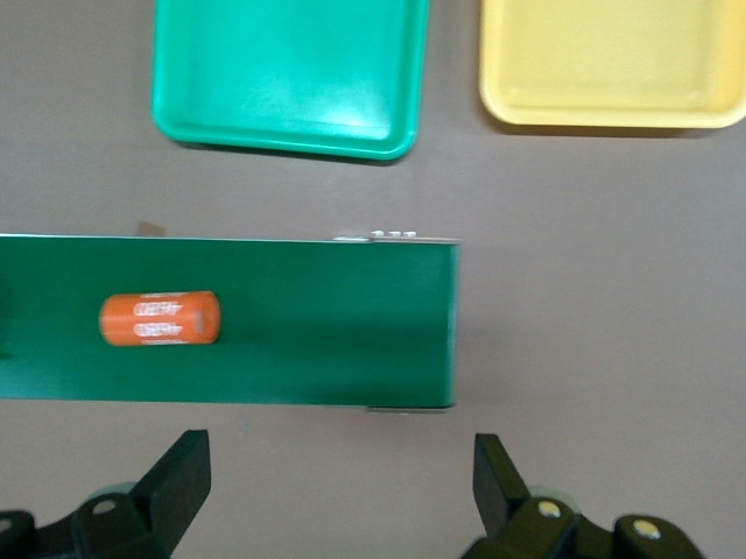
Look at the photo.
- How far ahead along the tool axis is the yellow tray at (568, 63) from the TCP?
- 31.0cm
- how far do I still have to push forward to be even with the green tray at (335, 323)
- 24.0cm
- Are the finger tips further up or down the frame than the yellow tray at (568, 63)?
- down
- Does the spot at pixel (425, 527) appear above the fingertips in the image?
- no
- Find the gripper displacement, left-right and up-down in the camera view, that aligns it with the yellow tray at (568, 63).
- 20.5cm to the right; 24.3cm up
